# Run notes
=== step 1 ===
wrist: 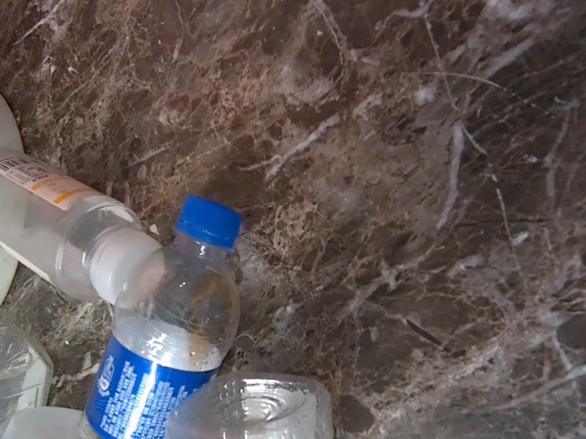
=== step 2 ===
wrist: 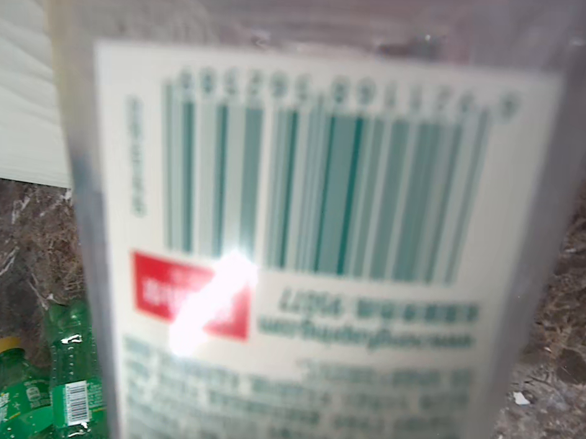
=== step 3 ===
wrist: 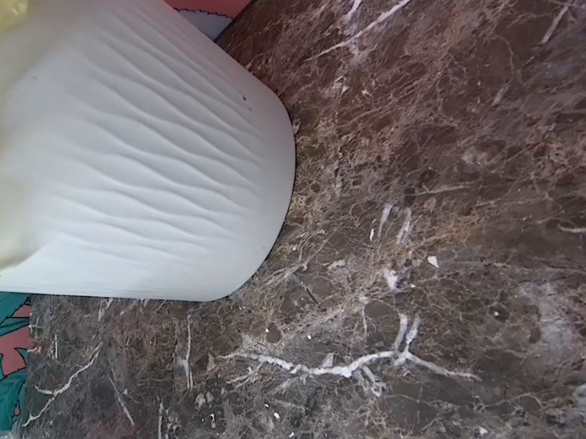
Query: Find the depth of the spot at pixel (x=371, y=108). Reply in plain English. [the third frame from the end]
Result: 20.4 centimeters or so.
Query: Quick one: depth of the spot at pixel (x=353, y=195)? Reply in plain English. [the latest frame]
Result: Roughly 32.8 centimeters.
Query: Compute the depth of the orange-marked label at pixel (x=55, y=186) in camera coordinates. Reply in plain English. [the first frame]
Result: Looks like 23.2 centimeters.
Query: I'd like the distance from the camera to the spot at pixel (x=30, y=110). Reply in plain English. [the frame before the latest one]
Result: Approximately 22.5 centimeters.
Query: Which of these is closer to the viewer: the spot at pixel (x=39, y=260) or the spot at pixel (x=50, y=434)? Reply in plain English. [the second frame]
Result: The spot at pixel (x=50, y=434).
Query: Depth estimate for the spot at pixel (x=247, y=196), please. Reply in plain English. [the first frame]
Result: Around 23.0 centimeters.
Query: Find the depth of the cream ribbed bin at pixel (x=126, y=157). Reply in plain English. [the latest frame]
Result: Roughly 24.7 centimeters.
